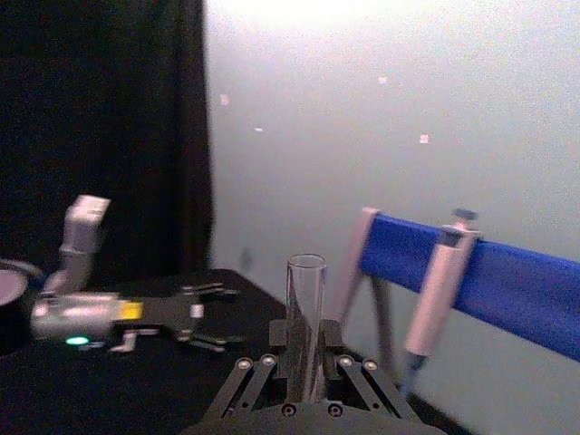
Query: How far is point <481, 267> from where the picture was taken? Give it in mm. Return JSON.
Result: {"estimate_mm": 312}
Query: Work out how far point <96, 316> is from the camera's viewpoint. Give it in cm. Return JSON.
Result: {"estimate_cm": 39.3}
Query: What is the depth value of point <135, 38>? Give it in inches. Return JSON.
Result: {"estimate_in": 36.0}
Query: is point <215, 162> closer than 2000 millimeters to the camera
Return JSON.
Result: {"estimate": true}
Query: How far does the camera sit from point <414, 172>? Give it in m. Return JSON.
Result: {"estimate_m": 0.493}
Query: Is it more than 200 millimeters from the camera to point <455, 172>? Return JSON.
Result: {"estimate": true}
